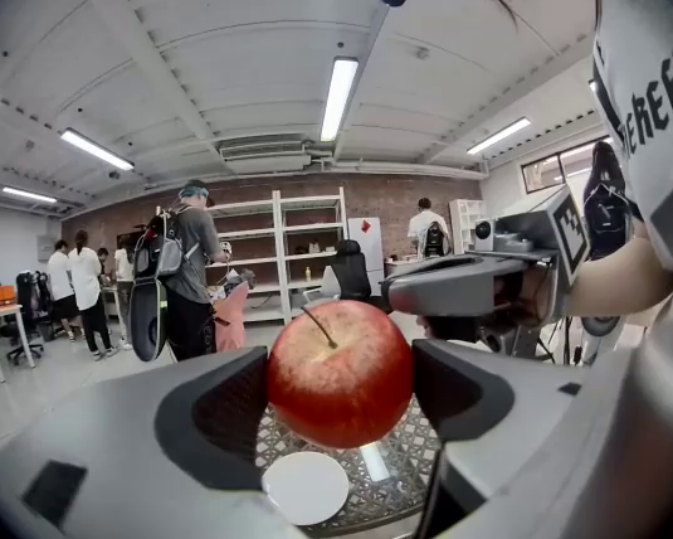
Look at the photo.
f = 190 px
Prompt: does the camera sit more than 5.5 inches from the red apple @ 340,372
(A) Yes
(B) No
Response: B

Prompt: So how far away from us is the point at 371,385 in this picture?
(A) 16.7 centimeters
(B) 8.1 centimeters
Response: B

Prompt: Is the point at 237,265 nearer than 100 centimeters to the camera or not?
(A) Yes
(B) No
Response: B

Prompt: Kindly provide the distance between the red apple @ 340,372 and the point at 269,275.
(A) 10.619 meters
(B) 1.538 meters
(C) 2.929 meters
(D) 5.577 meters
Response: C

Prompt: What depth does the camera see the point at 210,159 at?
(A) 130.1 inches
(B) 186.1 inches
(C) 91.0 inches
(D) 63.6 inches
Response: C

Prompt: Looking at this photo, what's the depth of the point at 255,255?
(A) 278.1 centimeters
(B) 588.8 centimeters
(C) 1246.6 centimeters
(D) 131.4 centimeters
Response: A

